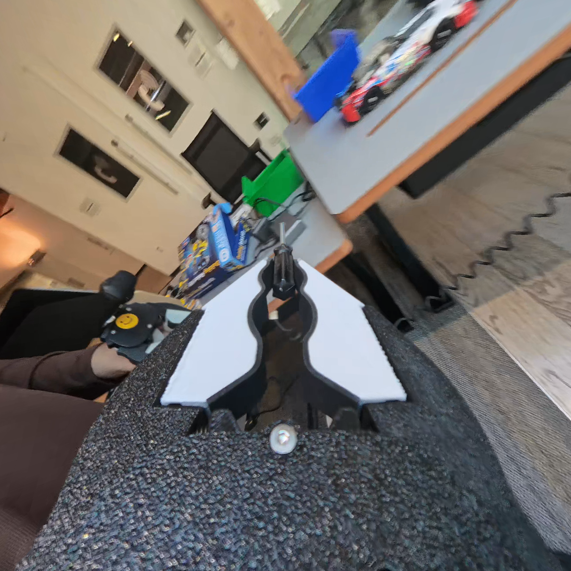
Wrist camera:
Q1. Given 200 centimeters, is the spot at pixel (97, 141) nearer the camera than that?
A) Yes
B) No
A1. B) No

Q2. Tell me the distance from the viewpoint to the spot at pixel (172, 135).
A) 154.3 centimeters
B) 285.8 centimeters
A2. B) 285.8 centimeters

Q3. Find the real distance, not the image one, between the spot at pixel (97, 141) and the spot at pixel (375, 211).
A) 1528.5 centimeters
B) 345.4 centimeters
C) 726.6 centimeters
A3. B) 345.4 centimeters

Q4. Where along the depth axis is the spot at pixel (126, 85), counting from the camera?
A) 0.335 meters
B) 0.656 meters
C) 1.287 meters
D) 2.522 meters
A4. D) 2.522 meters

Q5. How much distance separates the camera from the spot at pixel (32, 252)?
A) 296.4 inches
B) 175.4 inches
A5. B) 175.4 inches

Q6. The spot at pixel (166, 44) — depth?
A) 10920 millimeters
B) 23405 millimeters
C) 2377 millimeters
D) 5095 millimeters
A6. C) 2377 millimeters

